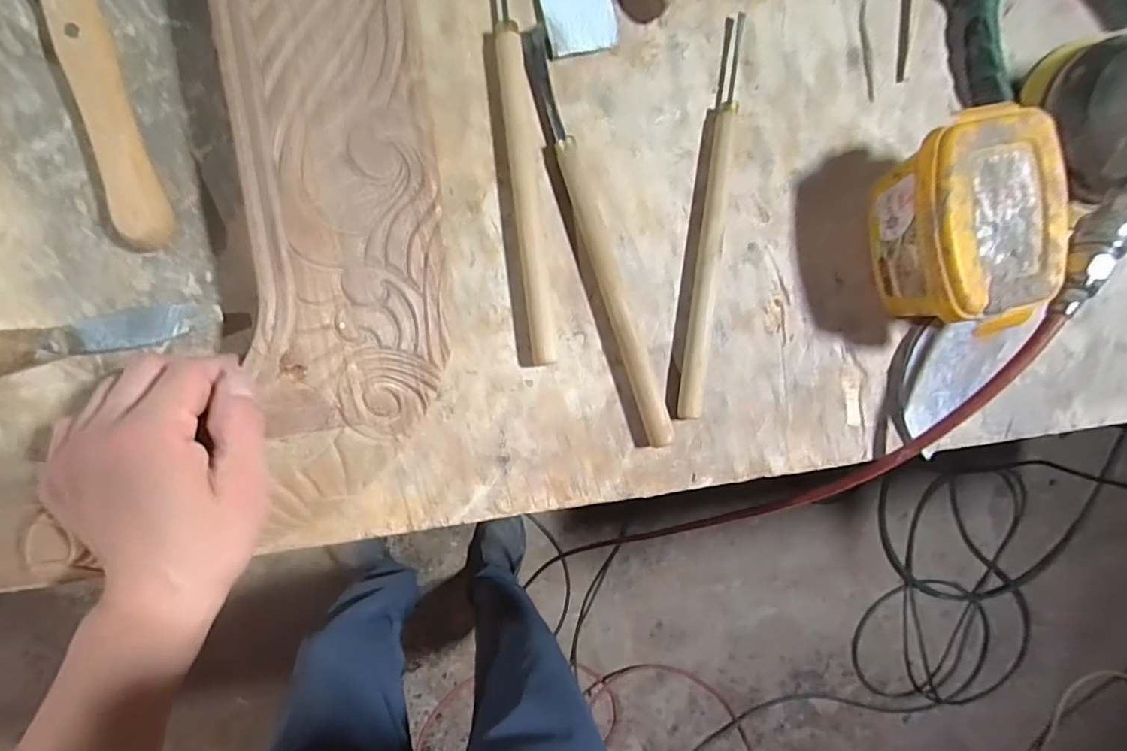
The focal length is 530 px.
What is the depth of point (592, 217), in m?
0.314
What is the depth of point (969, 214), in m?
0.285
